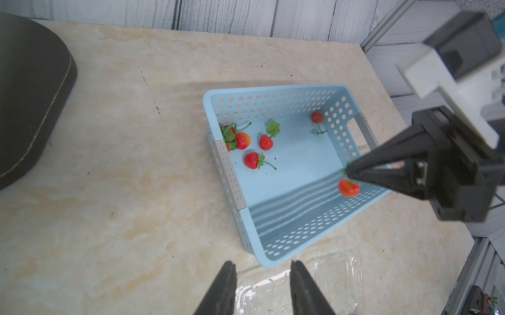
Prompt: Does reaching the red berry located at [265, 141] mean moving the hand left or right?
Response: Right!

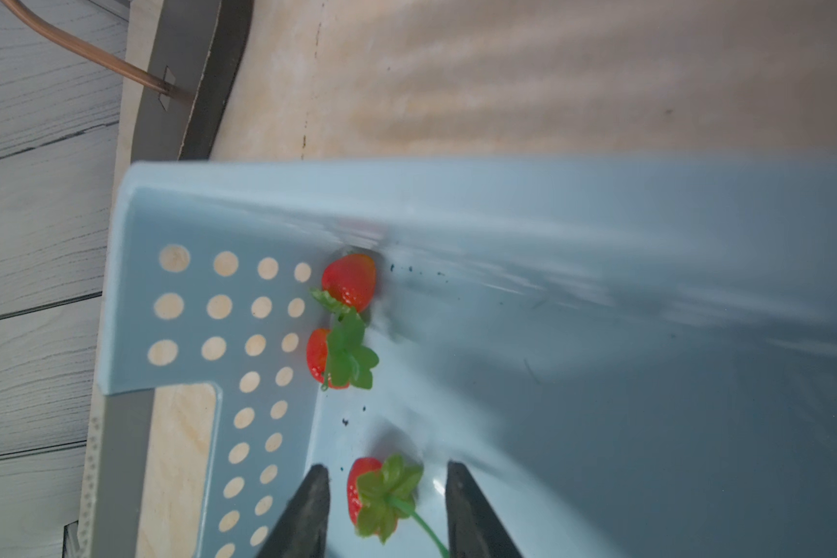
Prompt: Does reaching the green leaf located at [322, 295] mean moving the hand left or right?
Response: Left!

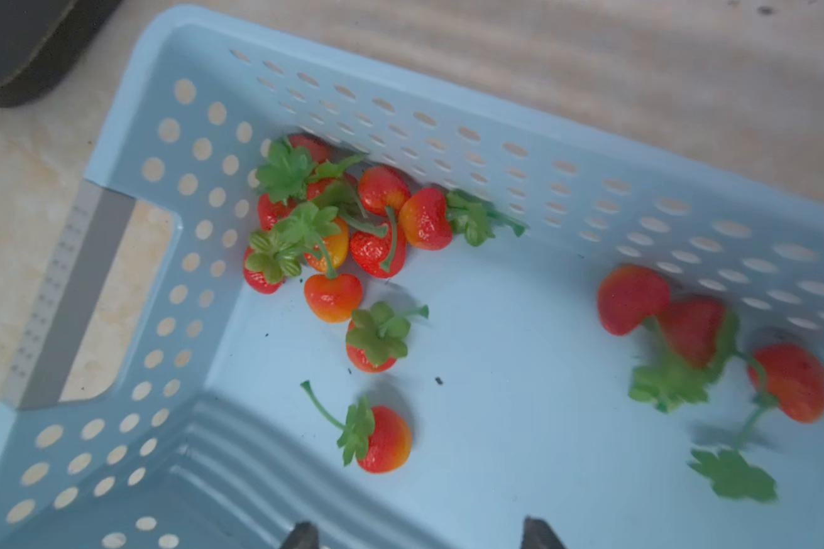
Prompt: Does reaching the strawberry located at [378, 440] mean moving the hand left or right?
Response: Left!

